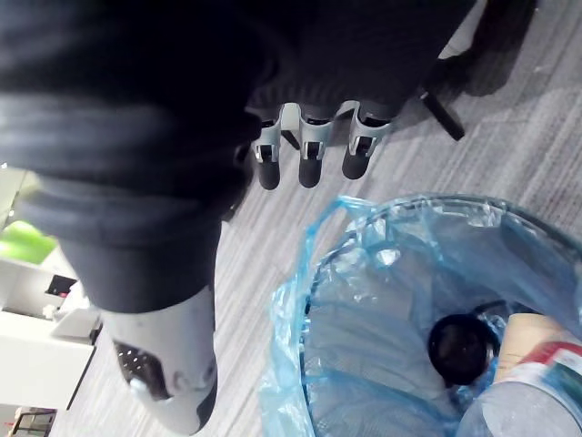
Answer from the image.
The spot at (163, 404) has a depth from the camera of 11.8 centimeters.
Relative to the camera, the spot at (260, 244) sits at a depth of 97.7 centimeters.
Of the two, the spot at (161, 367) and the spot at (486, 25), the one nearest the camera is the spot at (161, 367).
The segment joining the spot at (184, 363) and the spot at (357, 67) has a length of 11.7 centimeters.
A string stretched from the spot at (161, 367) to the spot at (163, 404) would measure 2.3 centimeters.
